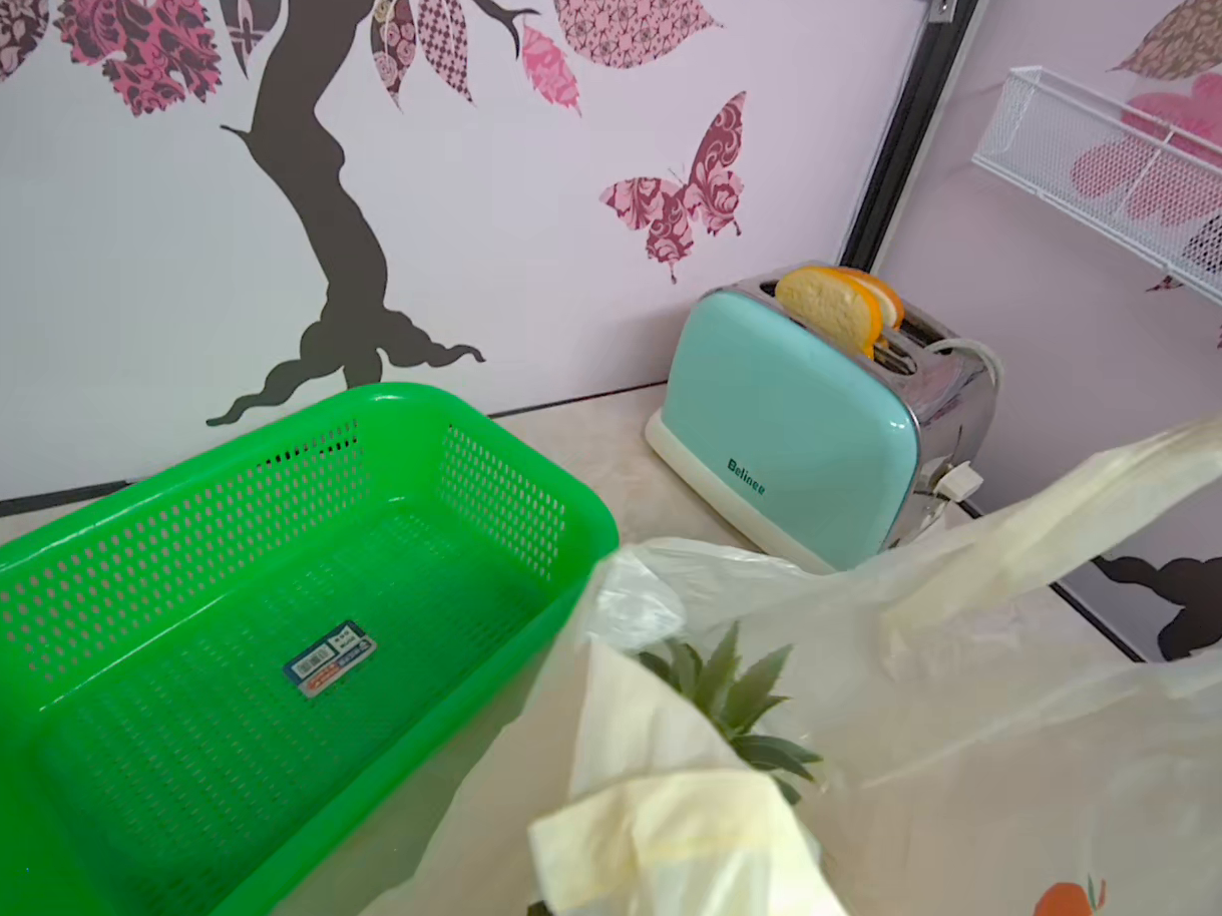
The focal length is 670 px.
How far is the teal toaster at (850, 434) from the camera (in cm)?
57.1
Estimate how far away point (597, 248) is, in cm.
69.3
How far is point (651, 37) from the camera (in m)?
0.59
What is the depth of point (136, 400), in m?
0.55
